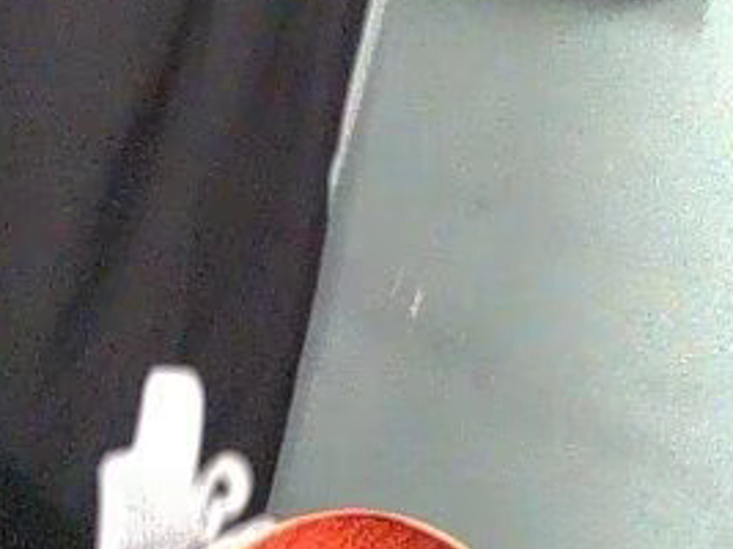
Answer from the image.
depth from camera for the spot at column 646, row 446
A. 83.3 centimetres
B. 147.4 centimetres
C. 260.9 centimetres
A
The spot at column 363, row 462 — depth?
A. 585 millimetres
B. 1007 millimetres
B
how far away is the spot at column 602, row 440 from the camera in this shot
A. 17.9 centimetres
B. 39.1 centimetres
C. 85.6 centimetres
C
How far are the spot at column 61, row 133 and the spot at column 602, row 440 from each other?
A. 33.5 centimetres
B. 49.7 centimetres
B
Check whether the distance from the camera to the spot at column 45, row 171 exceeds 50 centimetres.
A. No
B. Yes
B
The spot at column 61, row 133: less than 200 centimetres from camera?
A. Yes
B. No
A
